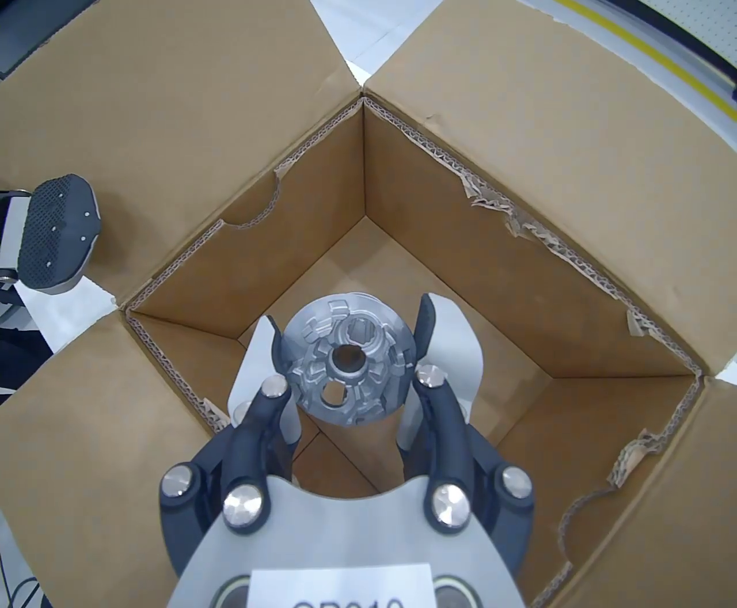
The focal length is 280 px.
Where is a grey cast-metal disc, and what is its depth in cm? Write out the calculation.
Pixel: (347, 358)
Edge pixels: (336, 294), (364, 423)
Apparent span = √((364 - 336)² + (423 - 294)²) = 132 px
True span ≈ 5.3 cm
Depth = focal length · true span / apparent span = 280 · 5.3 / 132 = 11.2 cm
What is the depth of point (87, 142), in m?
0.146
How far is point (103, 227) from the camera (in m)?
0.167
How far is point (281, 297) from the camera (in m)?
0.331
